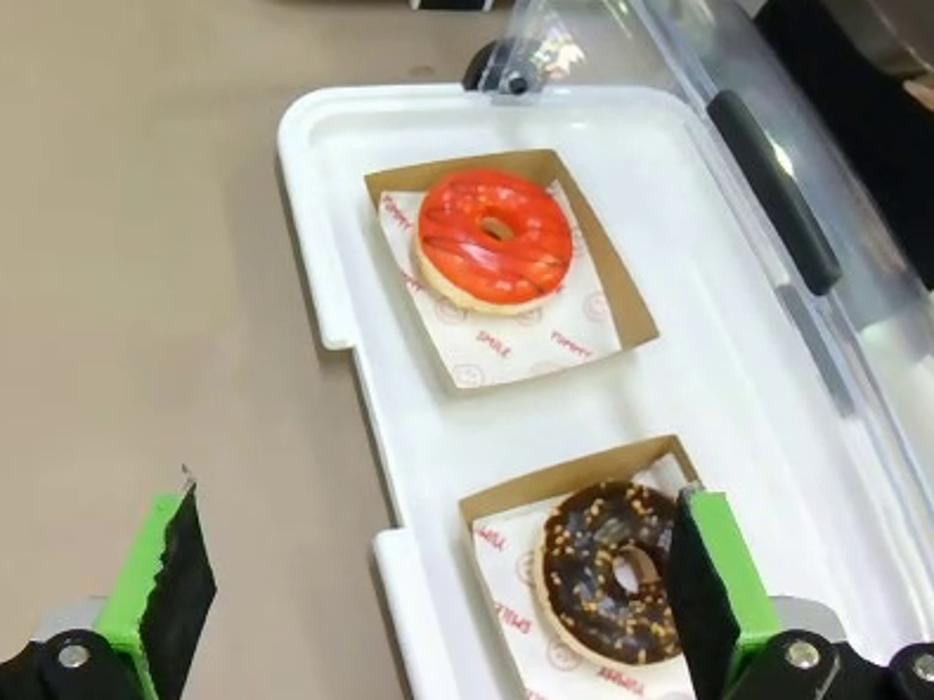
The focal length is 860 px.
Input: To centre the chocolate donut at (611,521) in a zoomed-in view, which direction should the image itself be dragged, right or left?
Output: Left
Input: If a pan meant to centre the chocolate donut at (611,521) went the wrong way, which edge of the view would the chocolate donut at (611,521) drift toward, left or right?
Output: Right
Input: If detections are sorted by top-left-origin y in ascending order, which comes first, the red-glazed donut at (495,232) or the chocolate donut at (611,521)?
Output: The red-glazed donut
